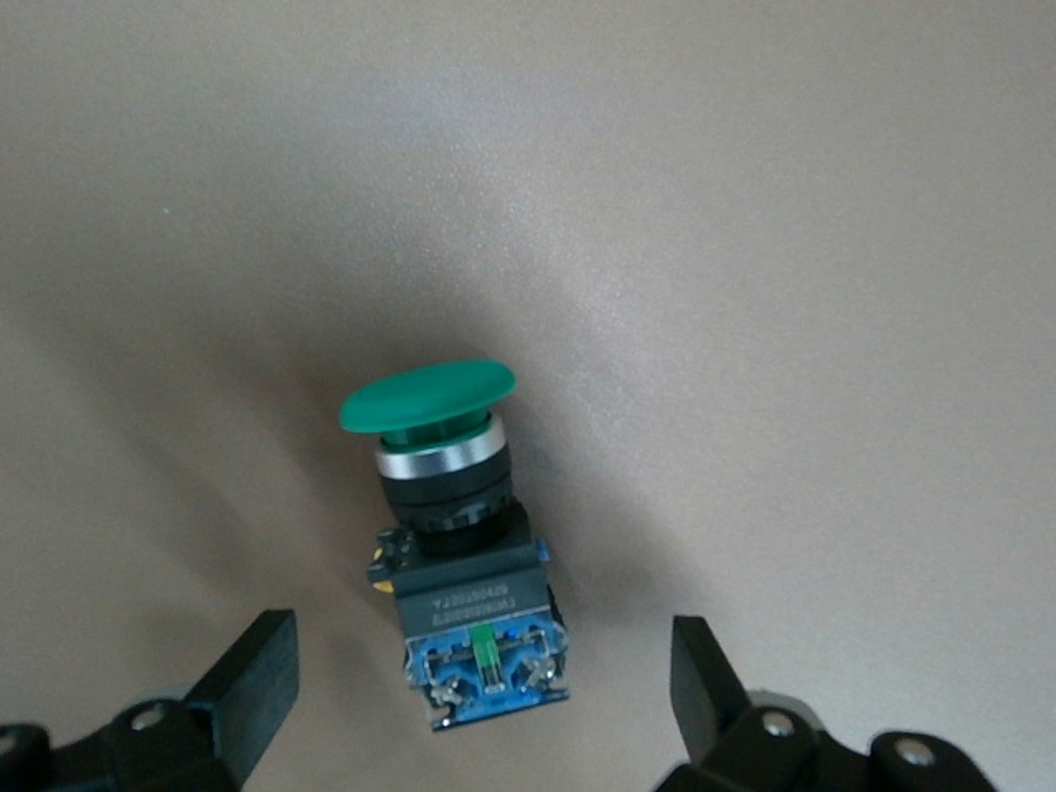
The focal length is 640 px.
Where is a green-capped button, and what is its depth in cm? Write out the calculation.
Position in the image: (438, 403)
Edge pixels: (340, 420), (511, 392)
Size in pixels = sqrt((511 - 340)^2 + (420 - 392)^2) = 173 px
Physical size ≈ 3.6 cm
Depth = focal length * physical size / size in pixels = 640 * 3.6 / 173 = 13.3 cm
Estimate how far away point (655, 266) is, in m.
0.160
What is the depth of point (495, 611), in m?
0.140
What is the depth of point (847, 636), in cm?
18.3
